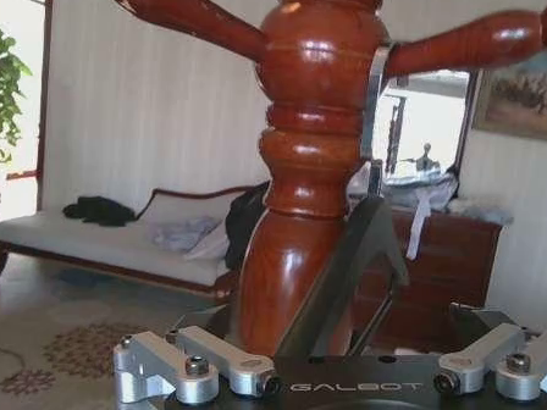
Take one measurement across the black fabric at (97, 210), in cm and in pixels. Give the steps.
Physical span ≈ 45.5 cm
Edge pixels: (71, 205), (136, 218)
Span in pixels = √((136 - 71)² + (218 - 205)²) = 66 px
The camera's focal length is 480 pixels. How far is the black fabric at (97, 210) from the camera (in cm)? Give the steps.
Depth = focal length · physical span / span in pixels = 480 · 45.5 / 66 = 330.9 cm
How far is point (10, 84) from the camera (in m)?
4.576
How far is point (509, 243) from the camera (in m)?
3.256
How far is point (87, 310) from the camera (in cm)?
281.5
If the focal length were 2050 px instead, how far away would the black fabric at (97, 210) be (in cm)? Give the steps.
Depth = focal length · physical span / span in pixels = 2050 · 45.5 / 66 = 1413.3 cm
